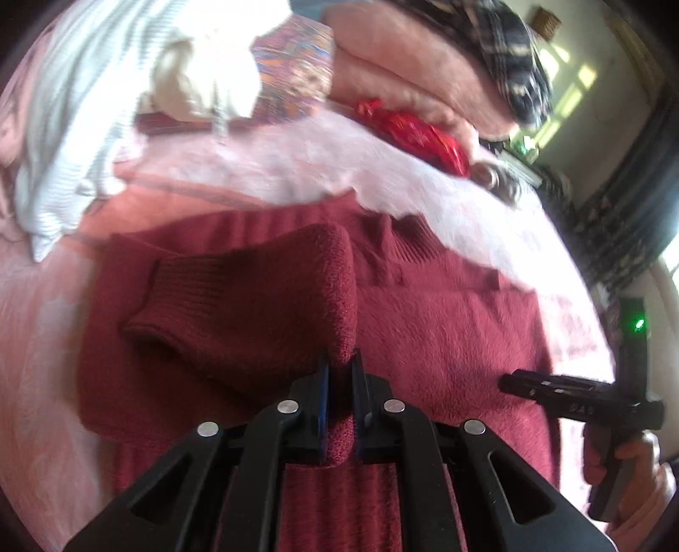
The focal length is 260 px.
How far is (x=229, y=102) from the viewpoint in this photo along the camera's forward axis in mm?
214

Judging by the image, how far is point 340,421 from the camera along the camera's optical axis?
10.4cm

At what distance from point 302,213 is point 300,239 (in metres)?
0.126

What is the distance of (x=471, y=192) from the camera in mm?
478

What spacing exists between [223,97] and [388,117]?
1.323ft

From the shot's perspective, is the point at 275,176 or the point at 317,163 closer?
the point at 275,176

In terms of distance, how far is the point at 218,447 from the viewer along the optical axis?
0.184 feet

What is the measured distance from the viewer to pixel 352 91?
1.673ft

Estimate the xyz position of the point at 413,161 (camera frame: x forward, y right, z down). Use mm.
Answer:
(464, 150, -255)

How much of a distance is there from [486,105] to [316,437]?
2.411 feet

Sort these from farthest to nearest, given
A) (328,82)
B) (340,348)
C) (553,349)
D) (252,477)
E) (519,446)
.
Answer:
(553,349), (328,82), (519,446), (340,348), (252,477)

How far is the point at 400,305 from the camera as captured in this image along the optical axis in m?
0.238

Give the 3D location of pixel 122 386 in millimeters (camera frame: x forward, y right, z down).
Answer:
(119, -142, 64)

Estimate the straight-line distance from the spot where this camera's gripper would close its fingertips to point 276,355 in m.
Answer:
0.031

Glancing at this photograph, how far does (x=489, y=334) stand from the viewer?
255 millimetres

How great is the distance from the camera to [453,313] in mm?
255

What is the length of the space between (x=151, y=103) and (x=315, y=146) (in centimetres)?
26.6

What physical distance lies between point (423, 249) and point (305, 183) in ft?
0.556

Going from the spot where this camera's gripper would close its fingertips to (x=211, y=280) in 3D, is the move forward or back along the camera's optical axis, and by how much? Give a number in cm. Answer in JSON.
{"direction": "forward", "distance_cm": 2.1}

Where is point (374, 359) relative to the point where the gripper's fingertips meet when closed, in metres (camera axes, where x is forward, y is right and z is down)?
(0.071, 0.029, 0.021)

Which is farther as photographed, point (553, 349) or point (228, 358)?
point (553, 349)

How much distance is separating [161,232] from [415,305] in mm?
253

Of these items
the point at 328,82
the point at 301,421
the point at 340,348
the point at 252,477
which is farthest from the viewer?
the point at 328,82

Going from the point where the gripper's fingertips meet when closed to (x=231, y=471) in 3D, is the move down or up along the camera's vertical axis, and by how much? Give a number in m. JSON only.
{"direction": "down", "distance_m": 0.020}

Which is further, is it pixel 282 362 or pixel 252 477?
pixel 282 362

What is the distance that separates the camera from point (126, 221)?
0.679 ft

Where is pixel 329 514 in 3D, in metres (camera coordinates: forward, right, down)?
(0.128, -0.006, 0.152)
